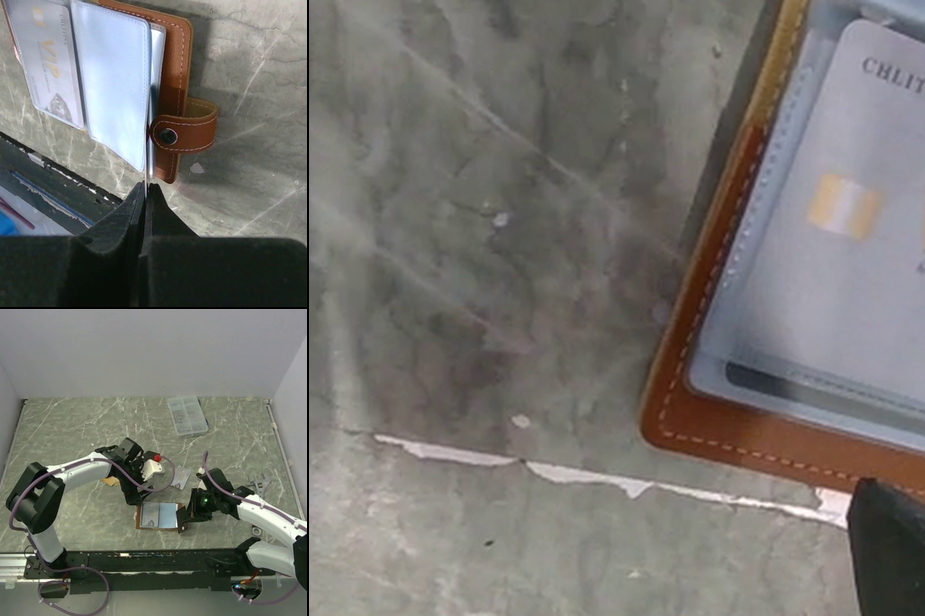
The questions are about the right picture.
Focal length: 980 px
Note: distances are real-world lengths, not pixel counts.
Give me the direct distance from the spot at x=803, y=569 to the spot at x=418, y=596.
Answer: About 3.0 inches
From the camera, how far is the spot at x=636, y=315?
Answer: About 6.8 inches
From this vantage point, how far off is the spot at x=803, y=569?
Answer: About 7.6 inches
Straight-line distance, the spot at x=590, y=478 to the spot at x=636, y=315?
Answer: About 1.3 inches
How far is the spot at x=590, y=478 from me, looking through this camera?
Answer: About 7.1 inches
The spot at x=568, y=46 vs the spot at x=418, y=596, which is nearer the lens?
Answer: The spot at x=568, y=46
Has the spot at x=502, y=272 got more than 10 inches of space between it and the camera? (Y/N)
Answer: N
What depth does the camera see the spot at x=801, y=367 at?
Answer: About 6.5 inches
